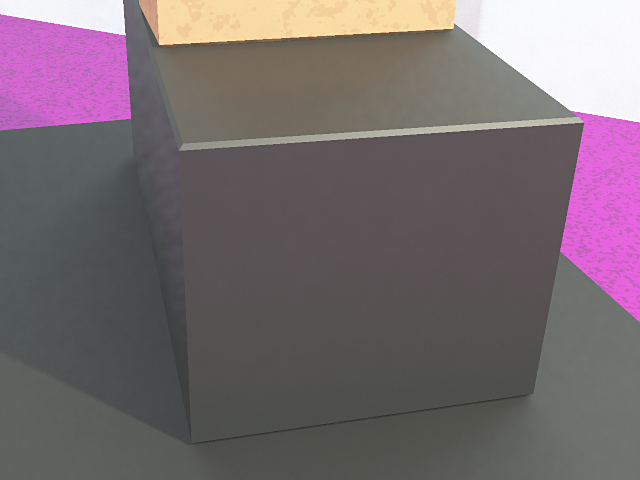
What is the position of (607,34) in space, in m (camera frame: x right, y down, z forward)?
(0.121, -0.087, 0.386)

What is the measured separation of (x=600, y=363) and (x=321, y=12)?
0.096 metres

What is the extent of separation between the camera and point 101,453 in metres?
0.170

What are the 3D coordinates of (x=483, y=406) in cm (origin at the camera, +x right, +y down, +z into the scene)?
(3.3, 3.4, 18.6)

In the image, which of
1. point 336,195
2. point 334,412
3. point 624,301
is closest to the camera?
point 336,195

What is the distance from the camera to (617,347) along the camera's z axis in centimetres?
20.5

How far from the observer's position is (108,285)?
8.67 inches

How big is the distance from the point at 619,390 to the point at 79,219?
0.475 ft

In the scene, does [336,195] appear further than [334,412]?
No

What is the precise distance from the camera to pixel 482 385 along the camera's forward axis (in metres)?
0.184

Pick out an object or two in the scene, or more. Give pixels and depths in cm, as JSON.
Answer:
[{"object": "box", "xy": [347, 222], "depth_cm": 15.7}]

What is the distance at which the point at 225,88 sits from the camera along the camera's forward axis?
0.166 metres

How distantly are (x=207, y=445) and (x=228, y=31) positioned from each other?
8.2cm

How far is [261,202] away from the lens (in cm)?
15.1

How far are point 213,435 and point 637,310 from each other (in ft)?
0.482

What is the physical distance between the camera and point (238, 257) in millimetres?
155

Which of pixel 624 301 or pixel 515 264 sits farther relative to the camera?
pixel 624 301

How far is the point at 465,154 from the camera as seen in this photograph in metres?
0.156
